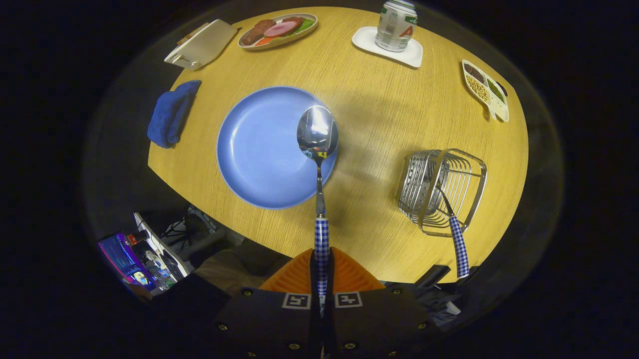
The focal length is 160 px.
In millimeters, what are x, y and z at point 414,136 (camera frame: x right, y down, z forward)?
(139, -87, 211)

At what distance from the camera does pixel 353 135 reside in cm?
22.7

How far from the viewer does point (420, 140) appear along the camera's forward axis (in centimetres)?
21.1

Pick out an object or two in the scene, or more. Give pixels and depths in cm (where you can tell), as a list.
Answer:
- spoon [318,135]
- divided snack dish [484,89]
- white box [201,44]
- round wooden table [374,124]: 21.9 cm
- blue plate [259,150]: 24.9 cm
- folded blue cloth [172,114]

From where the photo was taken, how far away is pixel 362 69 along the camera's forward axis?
0.201 meters

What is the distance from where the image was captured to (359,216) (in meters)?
0.249

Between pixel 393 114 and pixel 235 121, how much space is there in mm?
255

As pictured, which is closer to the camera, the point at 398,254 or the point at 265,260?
the point at 398,254

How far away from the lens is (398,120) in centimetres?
21.1

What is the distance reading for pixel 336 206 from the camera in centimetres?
25.2

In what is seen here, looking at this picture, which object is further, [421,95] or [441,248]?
[441,248]

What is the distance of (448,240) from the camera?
230 mm

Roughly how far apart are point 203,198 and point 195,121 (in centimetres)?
21.0

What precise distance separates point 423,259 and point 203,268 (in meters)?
0.447

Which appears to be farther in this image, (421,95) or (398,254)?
(398,254)

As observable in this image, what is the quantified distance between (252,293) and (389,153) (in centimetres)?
24.2

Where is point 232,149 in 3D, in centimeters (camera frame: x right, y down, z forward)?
(-15.8, -7.2, 24.7)

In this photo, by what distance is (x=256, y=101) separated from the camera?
216 mm
